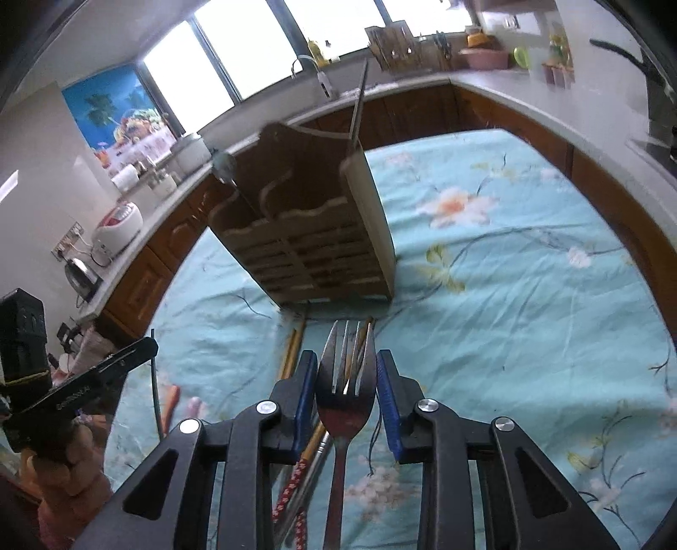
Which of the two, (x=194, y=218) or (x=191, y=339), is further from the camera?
(x=194, y=218)

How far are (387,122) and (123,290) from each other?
1.49 m

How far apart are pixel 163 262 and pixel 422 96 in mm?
1505

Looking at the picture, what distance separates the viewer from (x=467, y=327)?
20.1cm

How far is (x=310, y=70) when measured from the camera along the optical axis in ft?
4.62

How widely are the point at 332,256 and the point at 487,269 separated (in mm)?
150

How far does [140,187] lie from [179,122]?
0.91 metres

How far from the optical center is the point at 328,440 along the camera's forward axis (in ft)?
0.60

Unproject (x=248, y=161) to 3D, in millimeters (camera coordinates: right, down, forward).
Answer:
(-95, -127, 224)

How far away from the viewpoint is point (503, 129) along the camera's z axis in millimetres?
571

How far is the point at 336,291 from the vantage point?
26.0cm

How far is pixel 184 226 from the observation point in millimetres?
1158

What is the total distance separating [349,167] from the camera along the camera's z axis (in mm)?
170

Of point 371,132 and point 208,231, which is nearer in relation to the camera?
point 208,231

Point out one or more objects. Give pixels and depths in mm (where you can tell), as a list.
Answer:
- holder [305, 229]: 203 mm
- metal fork [345, 412]: 103 mm
- rice cooker [119, 224]

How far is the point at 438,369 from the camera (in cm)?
18.9

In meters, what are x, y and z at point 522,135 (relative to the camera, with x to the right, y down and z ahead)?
(0.461, -0.399, 0.465)

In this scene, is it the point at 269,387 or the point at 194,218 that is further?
the point at 194,218
